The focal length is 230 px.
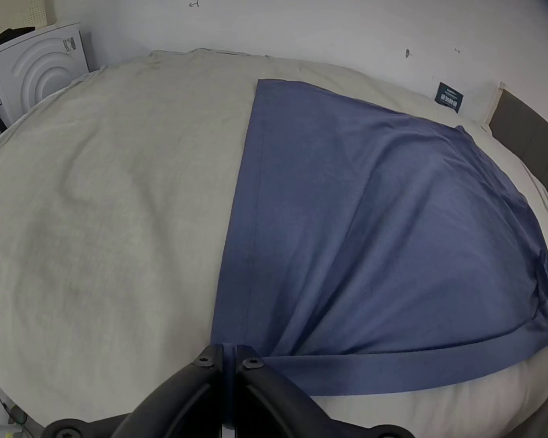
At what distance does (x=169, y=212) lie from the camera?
164 mm

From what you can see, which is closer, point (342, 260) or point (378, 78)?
point (342, 260)

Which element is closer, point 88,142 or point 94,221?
point 94,221

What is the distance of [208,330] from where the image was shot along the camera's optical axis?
4.40 inches

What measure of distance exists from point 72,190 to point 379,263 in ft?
0.944

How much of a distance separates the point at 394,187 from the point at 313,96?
0.227 meters

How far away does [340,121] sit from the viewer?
0.996ft

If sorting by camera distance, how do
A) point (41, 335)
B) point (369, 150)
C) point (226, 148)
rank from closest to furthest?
point (41, 335) < point (226, 148) < point (369, 150)

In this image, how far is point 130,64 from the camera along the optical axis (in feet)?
2.100

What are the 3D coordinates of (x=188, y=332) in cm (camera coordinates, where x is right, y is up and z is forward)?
(-4.7, -6.3, 10.8)

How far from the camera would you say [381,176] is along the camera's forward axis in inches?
9.04

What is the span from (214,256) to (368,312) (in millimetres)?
109

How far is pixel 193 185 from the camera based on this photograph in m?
0.187

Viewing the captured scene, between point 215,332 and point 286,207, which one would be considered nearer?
point 215,332

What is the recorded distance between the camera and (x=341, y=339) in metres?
0.121

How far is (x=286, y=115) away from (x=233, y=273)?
243 mm

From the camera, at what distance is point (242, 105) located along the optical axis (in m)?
0.315

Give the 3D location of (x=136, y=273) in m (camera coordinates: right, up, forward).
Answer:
(-0.089, -0.034, 0.126)

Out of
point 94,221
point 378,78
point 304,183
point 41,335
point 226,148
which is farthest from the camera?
point 378,78

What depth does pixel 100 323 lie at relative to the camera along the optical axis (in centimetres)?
9.8

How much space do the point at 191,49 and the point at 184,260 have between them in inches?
42.88

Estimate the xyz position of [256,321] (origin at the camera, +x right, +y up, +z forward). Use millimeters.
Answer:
(-9, -58, 120)

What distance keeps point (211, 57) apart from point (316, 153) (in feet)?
2.372
